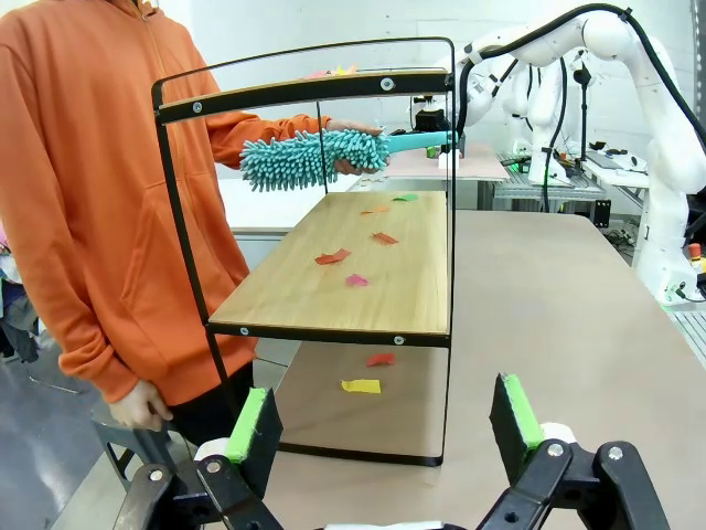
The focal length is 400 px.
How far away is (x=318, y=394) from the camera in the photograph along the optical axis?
0.465 metres

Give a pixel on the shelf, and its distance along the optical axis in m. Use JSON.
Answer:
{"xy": [365, 304], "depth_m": 0.333}

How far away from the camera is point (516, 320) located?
0.568 meters

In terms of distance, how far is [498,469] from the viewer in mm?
342

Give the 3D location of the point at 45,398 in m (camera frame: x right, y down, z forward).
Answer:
(-1.606, 0.659, 1.560)

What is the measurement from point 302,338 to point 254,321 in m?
0.044

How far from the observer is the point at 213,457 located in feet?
0.323

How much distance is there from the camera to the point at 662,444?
1.037 ft

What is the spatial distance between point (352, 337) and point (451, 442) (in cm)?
18.2

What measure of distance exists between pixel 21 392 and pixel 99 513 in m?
1.128

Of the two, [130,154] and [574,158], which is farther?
[574,158]

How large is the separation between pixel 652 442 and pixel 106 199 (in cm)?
67.5

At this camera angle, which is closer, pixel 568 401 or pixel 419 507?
pixel 419 507

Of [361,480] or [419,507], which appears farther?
[361,480]

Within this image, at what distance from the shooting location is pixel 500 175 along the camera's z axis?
177.1 cm

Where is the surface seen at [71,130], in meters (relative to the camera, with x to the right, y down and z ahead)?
(-0.310, -0.154, 0.341)

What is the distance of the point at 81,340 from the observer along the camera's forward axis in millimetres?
386

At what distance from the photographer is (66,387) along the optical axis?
1648mm
